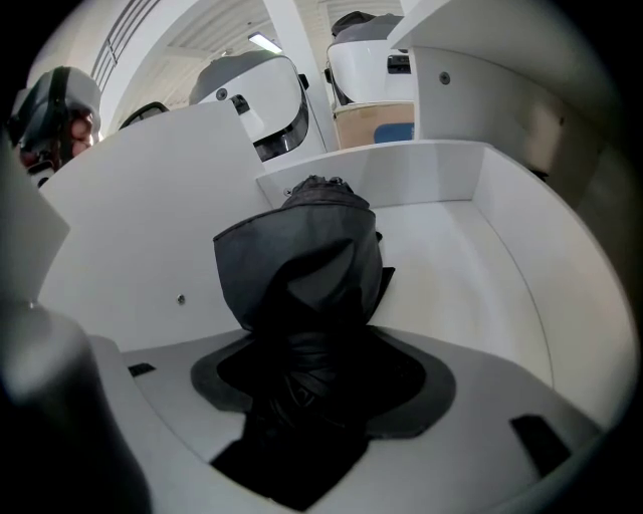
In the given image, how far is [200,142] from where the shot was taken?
0.338 ft

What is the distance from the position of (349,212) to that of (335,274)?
0.034 m

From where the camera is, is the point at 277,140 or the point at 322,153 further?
the point at 322,153

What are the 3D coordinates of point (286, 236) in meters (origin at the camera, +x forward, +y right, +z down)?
(0.070, -0.017, -0.009)

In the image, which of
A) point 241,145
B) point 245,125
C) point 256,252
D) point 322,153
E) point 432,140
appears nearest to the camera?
point 256,252

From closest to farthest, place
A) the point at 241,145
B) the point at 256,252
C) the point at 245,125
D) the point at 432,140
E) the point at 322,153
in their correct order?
the point at 256,252, the point at 432,140, the point at 241,145, the point at 245,125, the point at 322,153

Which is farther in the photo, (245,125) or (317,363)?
(245,125)

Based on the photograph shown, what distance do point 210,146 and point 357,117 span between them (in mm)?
366

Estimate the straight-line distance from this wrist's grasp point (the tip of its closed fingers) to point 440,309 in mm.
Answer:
108

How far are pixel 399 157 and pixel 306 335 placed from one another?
7.55 inches

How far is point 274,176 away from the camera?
170mm

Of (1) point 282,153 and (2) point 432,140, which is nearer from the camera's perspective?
(2) point 432,140

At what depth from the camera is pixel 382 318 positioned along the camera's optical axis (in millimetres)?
120

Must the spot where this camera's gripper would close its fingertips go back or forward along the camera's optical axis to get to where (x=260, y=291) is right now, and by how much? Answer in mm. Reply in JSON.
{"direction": "back", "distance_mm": 38}

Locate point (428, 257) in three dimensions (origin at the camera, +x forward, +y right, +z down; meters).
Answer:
(0.139, 0.108, 0.003)

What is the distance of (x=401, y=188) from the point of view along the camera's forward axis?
0.169 meters

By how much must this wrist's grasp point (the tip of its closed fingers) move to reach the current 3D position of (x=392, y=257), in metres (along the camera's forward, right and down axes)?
(0.044, 0.079, -0.050)

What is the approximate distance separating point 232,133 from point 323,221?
0.180m

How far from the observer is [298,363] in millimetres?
77

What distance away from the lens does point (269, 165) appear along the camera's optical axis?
0.588 metres

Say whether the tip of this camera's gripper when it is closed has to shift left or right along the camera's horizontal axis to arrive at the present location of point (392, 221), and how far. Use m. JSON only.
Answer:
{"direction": "right", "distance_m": 0.092}

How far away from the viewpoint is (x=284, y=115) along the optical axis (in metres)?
0.476

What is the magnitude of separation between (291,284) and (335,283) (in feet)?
0.069

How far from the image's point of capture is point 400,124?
11.57 inches

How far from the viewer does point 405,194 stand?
0.174 m

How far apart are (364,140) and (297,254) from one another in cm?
43.7

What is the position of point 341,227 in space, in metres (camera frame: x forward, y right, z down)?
(0.076, 0.009, -0.014)
